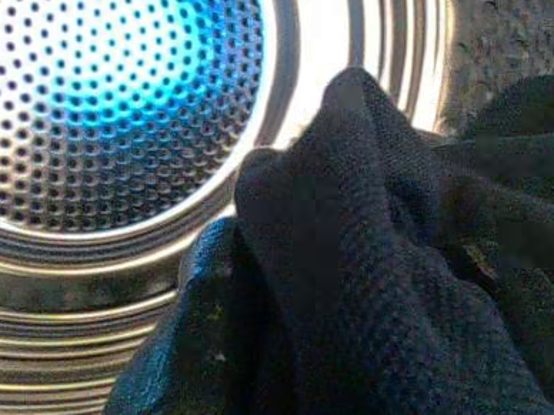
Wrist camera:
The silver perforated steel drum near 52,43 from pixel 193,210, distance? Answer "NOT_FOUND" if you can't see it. 18.1 centimeters
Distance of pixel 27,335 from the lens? 45.0 centimeters
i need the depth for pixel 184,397 6.2 centimeters
